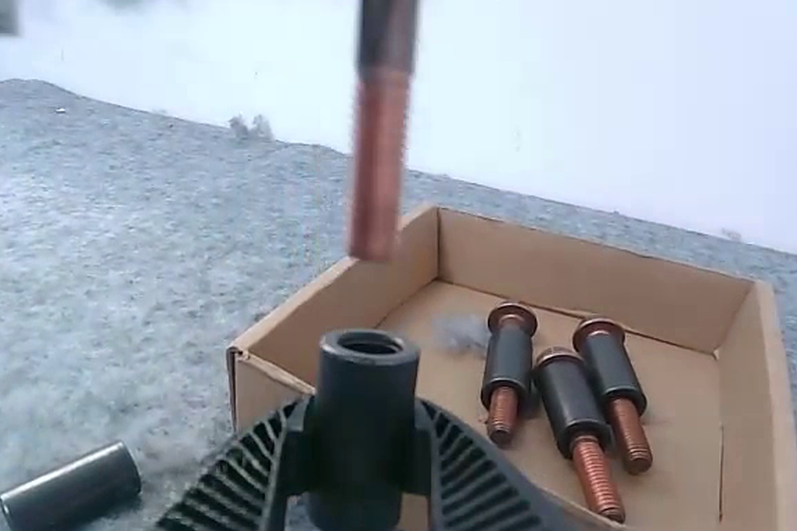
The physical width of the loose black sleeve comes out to 1.9 centimetres.
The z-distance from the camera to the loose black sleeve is 18.7 centimetres.
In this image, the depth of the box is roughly 28.4 centimetres.
